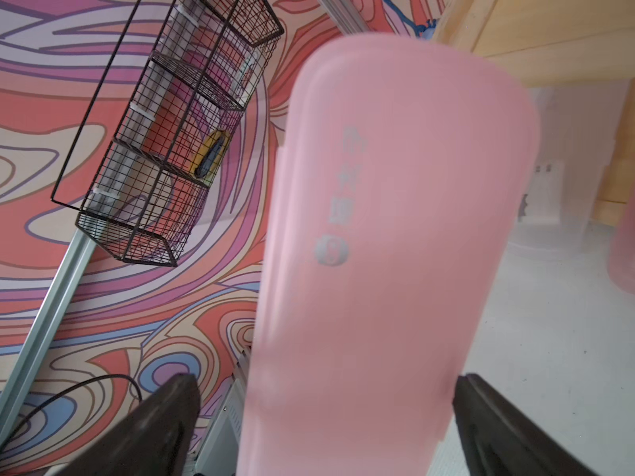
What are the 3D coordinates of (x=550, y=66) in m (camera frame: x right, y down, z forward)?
(0.133, -0.091, 0.145)

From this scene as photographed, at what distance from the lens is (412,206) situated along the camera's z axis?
0.252 feet

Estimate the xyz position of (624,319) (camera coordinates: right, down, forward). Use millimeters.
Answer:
(280, 69, 230)

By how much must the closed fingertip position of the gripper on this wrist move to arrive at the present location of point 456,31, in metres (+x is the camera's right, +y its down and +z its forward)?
(0.104, -0.201, 0.108)

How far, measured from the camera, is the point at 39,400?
47.6 centimetres

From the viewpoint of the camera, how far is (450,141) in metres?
0.073

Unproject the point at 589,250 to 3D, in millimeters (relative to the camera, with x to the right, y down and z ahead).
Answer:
(281, 12, 261)

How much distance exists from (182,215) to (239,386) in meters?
0.387

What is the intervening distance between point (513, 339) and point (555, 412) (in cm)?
6.6

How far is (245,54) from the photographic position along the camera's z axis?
46.8cm

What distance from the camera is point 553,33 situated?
15.0 centimetres

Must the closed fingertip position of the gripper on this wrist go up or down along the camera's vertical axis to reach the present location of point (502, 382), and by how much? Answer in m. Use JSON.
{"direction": "down", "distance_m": 0.095}

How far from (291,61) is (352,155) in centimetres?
57.6

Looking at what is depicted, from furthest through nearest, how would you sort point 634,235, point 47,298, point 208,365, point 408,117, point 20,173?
point 208,365 → point 47,298 → point 20,173 → point 634,235 → point 408,117

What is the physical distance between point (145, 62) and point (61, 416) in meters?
0.588

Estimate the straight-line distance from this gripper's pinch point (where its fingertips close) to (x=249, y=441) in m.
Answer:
0.037

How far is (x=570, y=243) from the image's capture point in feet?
0.898

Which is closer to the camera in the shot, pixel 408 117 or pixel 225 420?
pixel 408 117

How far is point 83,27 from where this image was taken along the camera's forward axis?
1.256ft

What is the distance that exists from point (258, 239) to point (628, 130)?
581mm

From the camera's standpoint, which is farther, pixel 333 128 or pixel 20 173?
pixel 20 173

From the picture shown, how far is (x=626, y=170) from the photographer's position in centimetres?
24.3

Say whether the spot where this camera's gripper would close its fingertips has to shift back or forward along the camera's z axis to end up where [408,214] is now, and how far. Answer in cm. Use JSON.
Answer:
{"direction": "back", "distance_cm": 1.8}

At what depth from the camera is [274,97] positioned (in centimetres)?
55.1

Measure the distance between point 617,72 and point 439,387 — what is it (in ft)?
0.546

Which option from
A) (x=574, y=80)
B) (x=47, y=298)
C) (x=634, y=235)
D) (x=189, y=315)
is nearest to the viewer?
(x=574, y=80)
